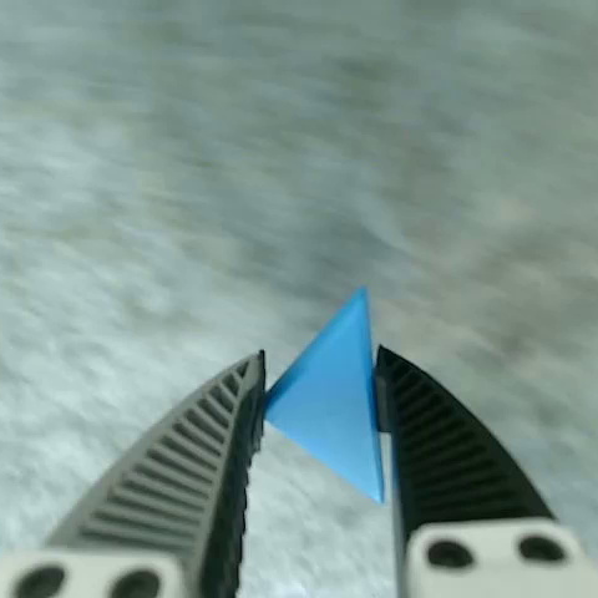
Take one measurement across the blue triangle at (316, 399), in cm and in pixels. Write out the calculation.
True span ≈ 2.2 cm
Endpoints: (268, 404), (372, 395)
Span in pixels = √((372 - 268)² + (404 - 395)²) = 104 px
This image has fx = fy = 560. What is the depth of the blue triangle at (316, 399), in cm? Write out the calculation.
Distance from the camera = focal length × true span / span in pixels = 560 × 2.2 / 104 = 11.8 cm
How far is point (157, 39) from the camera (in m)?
0.099
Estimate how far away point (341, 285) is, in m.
0.135
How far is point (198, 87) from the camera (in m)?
0.104
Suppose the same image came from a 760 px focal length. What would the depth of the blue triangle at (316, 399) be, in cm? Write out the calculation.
Distance from the camera = focal length × true span / span in pixels = 760 × 2.2 / 104 = 16.1 cm
